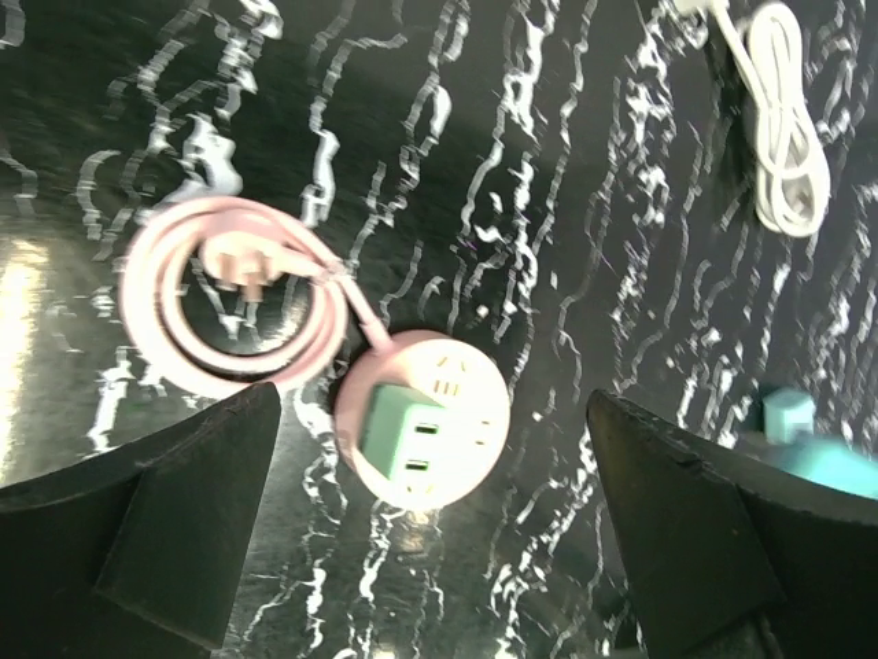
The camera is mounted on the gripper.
To get to the socket seen at <449, 371>, must the white power strip seen at <793, 186> move right or left in the picture? Left.
left or right: which way does the white power strip seen at <793, 186> go to reach the teal plug seen at <404, 445>? Left.
To get the white power strip seen at <793, 186> over to the teal plug seen at <404, 445>, would it have to move closer to the camera or farther from the camera? Closer.
Moving the socket seen at <449, 371> toward the white power strip seen at <793, 186>: up or down, as seen in the picture? Up.
Image-space vertical direction needed to move the teal plug seen at <404, 445> onto the white power strip seen at <793, 186>: up or down? Up.
